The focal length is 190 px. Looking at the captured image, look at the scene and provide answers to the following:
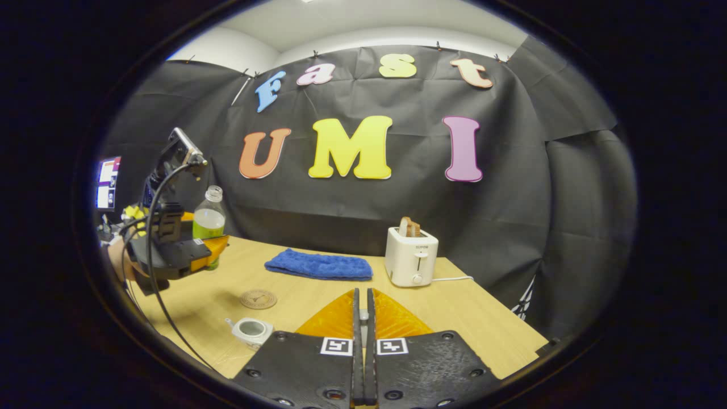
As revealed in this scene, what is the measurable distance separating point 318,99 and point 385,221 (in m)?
0.733

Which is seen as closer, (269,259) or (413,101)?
(269,259)

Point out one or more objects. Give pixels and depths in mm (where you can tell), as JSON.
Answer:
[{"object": "white toaster", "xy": [412, 255], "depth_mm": 431}, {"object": "round coaster", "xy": [257, 299], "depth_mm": 326}, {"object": "blue cloth", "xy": [319, 265], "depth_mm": 552}, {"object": "wooden table", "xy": [466, 317], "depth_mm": 275}, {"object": "white teapot", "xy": [250, 330]}]

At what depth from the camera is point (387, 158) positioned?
656mm

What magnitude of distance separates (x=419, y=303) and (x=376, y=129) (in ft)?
2.249

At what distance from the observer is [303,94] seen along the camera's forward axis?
2.484ft

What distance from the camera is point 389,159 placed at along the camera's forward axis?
0.654m

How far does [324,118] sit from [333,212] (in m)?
0.483

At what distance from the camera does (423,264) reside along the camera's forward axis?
16.91 inches

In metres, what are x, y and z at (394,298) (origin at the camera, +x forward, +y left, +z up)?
(0.393, -0.073, -0.249)

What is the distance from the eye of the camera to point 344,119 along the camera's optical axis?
70.3cm

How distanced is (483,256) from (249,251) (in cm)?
93.7

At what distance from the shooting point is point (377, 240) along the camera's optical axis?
67.8 cm

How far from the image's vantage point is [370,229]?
2.215ft

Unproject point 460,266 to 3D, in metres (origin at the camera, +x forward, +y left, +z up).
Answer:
(0.608, -0.373, -0.253)

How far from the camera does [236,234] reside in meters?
0.801

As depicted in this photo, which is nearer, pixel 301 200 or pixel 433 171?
pixel 433 171
